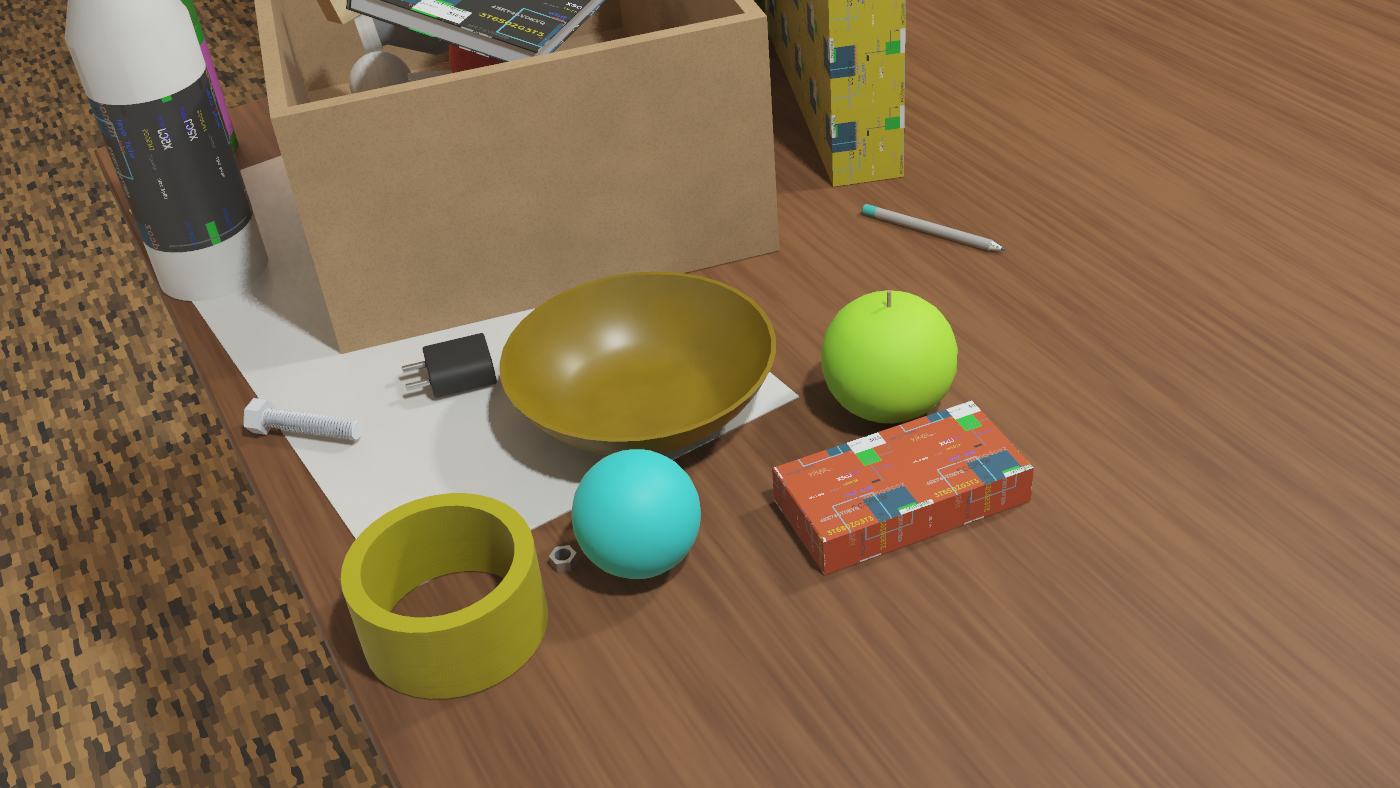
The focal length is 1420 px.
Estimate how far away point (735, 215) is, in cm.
94.7
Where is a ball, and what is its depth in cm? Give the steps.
Pixel: (636, 514)
Opposite edges: (591, 469), (681, 559)
Apparent size = √((681 − 591)² + (559 − 469)²) = 127 px
Physical size ≈ 6.4 cm
Depth = focal length × physical size / apparent size = 1420 × 6.4 / 127 = 71.6 cm
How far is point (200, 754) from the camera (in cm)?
160.1
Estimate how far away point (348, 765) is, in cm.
157.3
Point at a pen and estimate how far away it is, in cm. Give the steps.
Pixel: (931, 228)
Opposite edges: (862, 208), (1004, 249)
Apparent size = √((1004 − 862)² + (249 − 208)²) = 148 px
Physical size ≈ 10.6 cm
Depth = focal length × physical size / apparent size = 1420 × 10.6 / 148 = 101.7 cm
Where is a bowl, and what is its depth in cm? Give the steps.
Pixel: (638, 361)
Opposite edges: (499, 365), (773, 360)
Apparent size = √((773 − 499)² + (365 − 360)²) = 274 px
Physical size ≈ 16.0 cm
Depth = focal length × physical size / apparent size = 1420 × 16.0 / 274 = 82.9 cm
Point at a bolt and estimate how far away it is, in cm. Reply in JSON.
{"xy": [273, 417], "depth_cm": 85.4}
